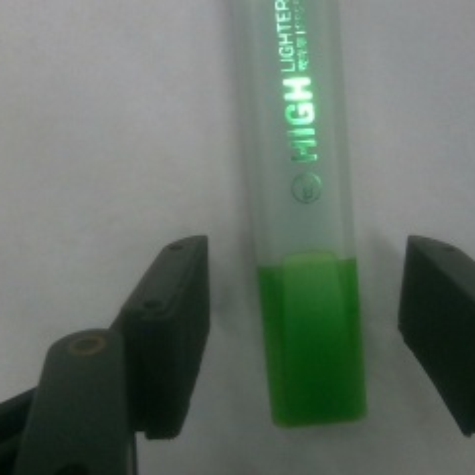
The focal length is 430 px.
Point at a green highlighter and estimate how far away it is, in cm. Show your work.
Position in the image: (289, 34)
Edge pixels: (252, 214), (351, 206)
Span in the image = sqrt((351 - 252)^2 + (214 - 206)^2) = 99 px
Actual span: about 2.5 cm
Depth = focal length * actual span / span in the image = 430 * 2.5 / 99 = 10.9 cm
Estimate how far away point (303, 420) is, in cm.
9.9
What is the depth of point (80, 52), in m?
0.110
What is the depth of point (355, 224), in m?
0.113
